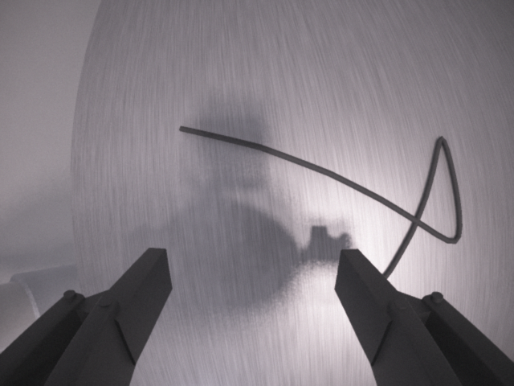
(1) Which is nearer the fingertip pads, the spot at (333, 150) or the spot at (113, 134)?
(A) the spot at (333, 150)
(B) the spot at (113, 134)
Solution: A
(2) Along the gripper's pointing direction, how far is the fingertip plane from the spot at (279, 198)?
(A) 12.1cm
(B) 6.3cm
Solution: B
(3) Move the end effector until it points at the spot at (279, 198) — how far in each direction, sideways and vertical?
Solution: Right 1.7cm, up 1.8cm
